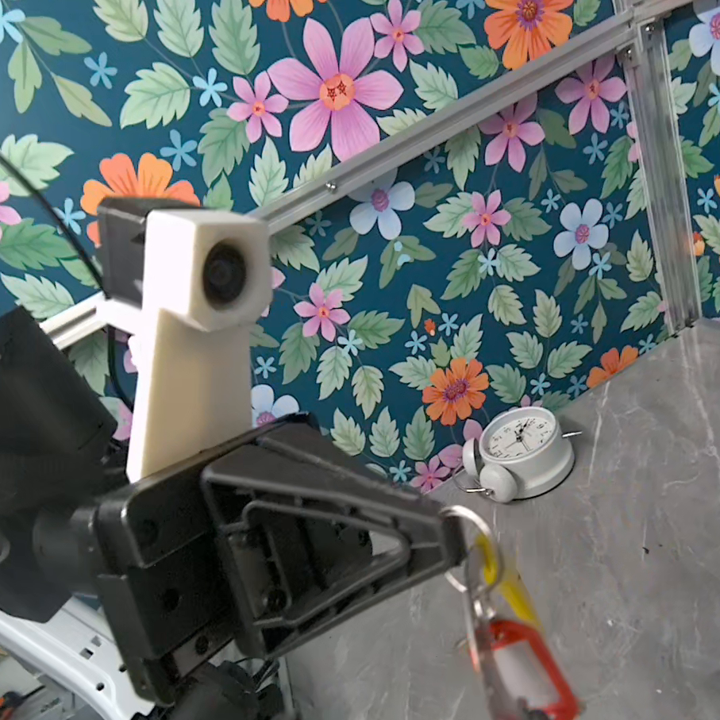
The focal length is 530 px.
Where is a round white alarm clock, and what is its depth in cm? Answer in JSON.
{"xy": [525, 452], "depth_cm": 64.5}
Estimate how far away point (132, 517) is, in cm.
15.2
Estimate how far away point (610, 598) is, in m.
0.503
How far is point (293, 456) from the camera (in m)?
0.174
